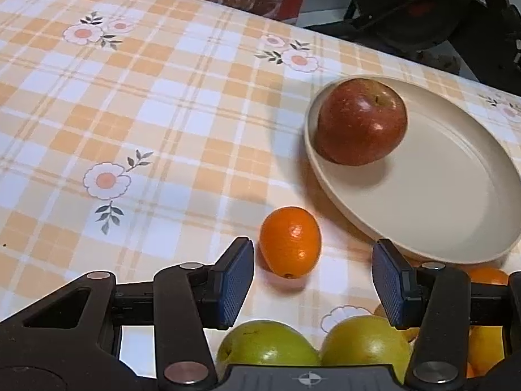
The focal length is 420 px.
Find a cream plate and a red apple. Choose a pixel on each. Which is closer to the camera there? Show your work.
Cream plate: pixel (461, 211), depth ≈ 31.9 cm
Red apple: pixel (360, 121), depth ≈ 28.0 cm
Compare the depths: 28.0 < 31.9
Closer to the camera: red apple
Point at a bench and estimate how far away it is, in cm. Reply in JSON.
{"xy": [37, 115], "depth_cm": 26.0}
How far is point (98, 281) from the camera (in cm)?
8.8
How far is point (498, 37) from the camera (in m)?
1.160
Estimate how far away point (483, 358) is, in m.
0.194
